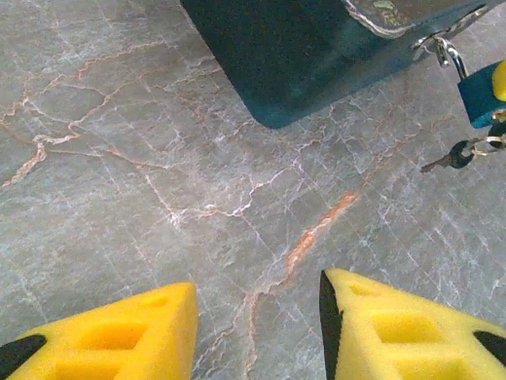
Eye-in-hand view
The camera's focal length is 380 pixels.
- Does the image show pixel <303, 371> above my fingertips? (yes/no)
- no
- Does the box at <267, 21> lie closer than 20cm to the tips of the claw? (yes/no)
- yes
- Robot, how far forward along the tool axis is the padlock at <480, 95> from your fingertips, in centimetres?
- about 9.7cm
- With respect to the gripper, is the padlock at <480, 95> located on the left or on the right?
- right
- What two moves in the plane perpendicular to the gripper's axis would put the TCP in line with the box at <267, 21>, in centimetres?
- 0.3cm right, 5.2cm up
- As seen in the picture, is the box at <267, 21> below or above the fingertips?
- above
